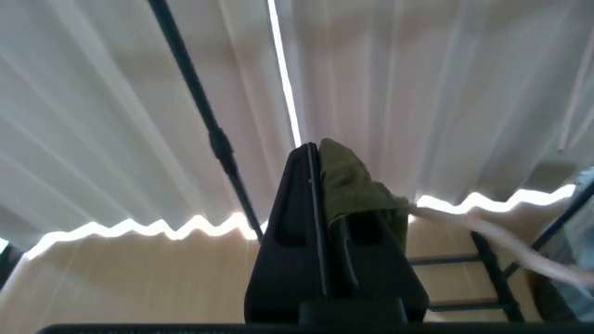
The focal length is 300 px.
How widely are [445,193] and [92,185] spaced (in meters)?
1.331

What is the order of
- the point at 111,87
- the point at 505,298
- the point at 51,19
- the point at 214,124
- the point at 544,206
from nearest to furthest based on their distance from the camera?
the point at 214,124 < the point at 51,19 < the point at 111,87 < the point at 505,298 < the point at 544,206

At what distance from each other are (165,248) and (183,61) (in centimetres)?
115.6

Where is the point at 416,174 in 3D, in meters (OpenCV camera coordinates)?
(0.422, 0.034, 1.035)

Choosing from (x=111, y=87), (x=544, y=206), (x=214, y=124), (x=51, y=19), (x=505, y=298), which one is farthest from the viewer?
(x=544, y=206)

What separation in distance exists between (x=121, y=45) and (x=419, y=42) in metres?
0.693

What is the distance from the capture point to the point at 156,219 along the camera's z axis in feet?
4.267

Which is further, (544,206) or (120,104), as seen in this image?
(544,206)

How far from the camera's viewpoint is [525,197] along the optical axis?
46.52 inches

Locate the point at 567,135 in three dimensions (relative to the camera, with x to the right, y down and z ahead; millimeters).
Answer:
(860, -90, 939)

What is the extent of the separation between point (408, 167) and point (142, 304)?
3.760 ft

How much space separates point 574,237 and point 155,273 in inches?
55.05

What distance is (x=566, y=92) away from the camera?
816 mm

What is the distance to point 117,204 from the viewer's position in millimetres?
1220

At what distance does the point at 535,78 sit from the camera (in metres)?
0.782

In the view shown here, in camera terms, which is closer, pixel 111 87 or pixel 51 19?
pixel 51 19

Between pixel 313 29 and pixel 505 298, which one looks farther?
pixel 505 298

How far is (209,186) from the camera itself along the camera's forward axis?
1112 millimetres

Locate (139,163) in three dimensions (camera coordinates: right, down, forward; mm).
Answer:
(-527, -4, 1032)

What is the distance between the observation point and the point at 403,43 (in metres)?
0.714

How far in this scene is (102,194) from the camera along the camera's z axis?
1.163 metres

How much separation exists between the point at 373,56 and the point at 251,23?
28.8 cm

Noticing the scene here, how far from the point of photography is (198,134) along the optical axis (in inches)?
36.20
